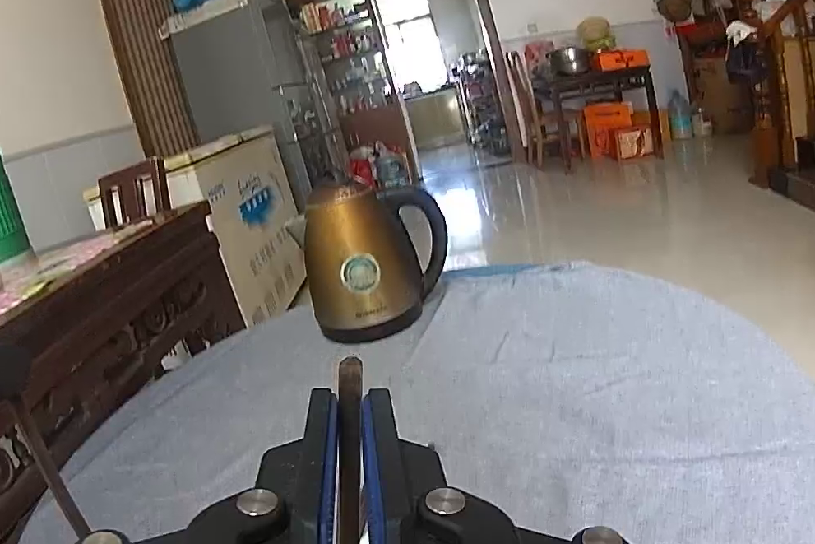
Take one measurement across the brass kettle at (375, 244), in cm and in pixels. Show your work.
True size ≈ 19.9 cm
Endpoints: (375, 190), (375, 338)
Size in pixels = 338 - 190 = 148 px
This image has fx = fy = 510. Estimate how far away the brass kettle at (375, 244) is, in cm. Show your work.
Distance from the camera = focal length · true size / size in pixels = 510 · 19.9 / 148 = 68.6 cm
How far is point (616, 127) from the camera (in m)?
3.494
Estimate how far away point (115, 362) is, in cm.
72.6
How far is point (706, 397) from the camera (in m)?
0.376
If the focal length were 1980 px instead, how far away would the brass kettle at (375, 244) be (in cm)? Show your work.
Distance from the camera = focal length · true size / size in pixels = 1980 · 19.9 / 148 = 266.2 cm
